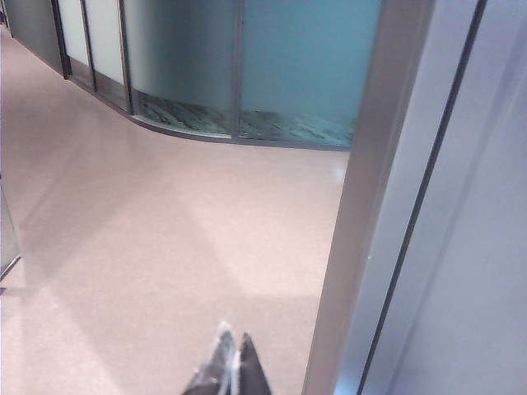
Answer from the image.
Quick check: fingertips to the door frame post located at (362,248), along the approach axis, how far? I need it in centimetres. about 17.1 cm
What's the left-right separation from the fingertips to the door frame post located at (362,248)? I need it in centimetres. 7.9 cm right
